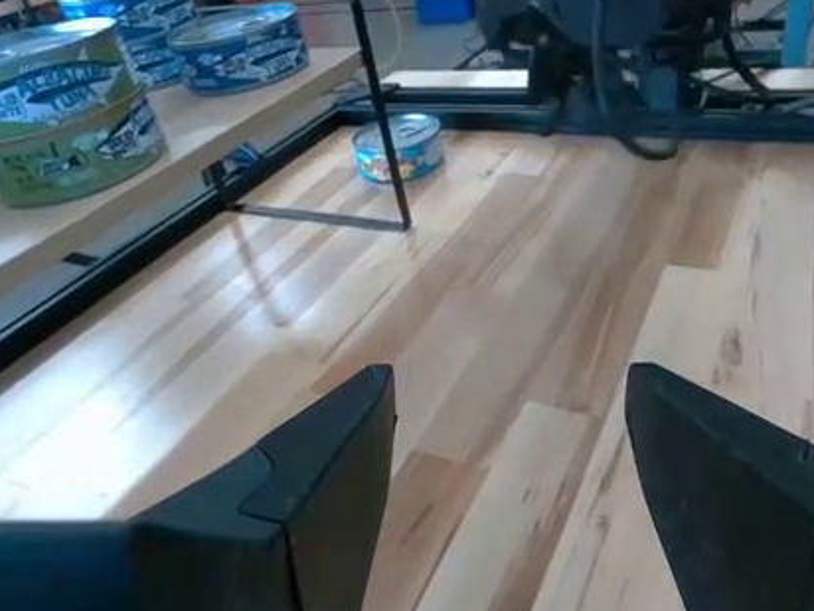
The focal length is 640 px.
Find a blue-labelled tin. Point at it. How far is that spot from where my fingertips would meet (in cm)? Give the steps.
Where the fingertips would meet: at (519, 396), depth ≈ 11.0 cm
Blue-labelled tin: at (240, 48), depth ≈ 38.5 cm
Forward = object depth - fingertip depth = 38.5 - 11.0 = 27.5 cm
Right of the fingertips ≈ -14.3 cm
Down from the fingertips ≈ -16.2 cm
Straight-line distance = √(forward² + right² + down²) = √(27.5² + (-14.3)² + (-16.2)²) = 35.0 cm
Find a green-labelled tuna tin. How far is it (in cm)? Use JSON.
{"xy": [14, 84], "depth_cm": 26.4}
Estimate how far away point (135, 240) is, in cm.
54.9
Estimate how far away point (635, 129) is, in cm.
59.6
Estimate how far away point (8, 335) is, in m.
0.453
